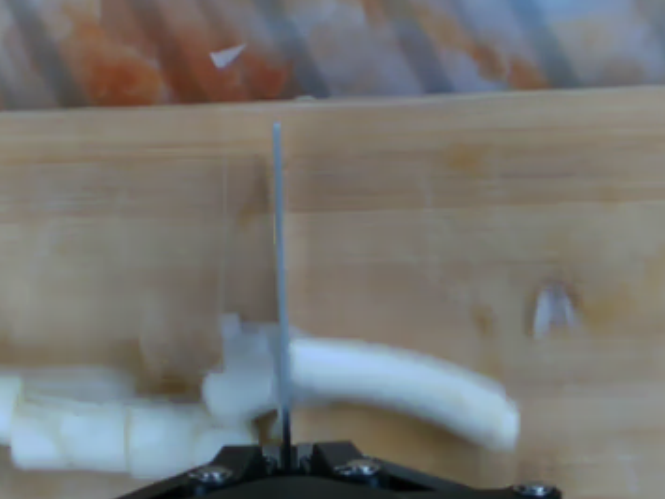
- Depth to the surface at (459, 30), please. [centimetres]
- About 31.2 cm from the camera.
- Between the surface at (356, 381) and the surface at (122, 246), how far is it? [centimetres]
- It's about 9.5 cm.
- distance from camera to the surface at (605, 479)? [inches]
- It's 11.9 in away.
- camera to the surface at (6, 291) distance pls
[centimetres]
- About 29.6 cm from the camera.
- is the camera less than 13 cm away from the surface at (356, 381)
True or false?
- false
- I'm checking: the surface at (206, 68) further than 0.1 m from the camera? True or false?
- true
